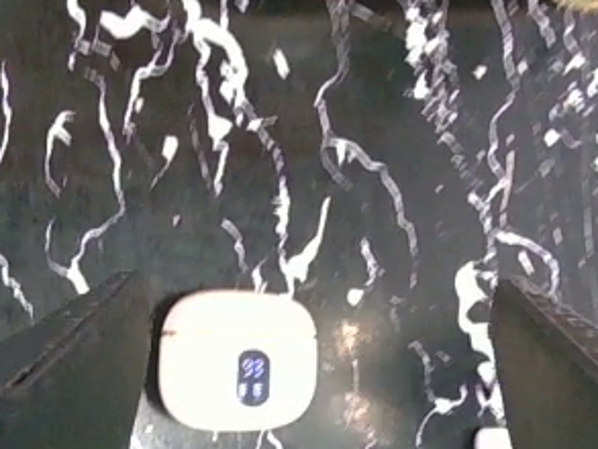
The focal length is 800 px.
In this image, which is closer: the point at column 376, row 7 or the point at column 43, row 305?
the point at column 43, row 305
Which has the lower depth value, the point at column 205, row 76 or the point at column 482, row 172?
the point at column 205, row 76
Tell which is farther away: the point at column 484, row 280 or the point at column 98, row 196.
the point at column 484, row 280
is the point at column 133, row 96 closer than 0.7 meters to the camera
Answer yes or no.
yes
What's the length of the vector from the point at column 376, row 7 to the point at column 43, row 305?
0.185 meters
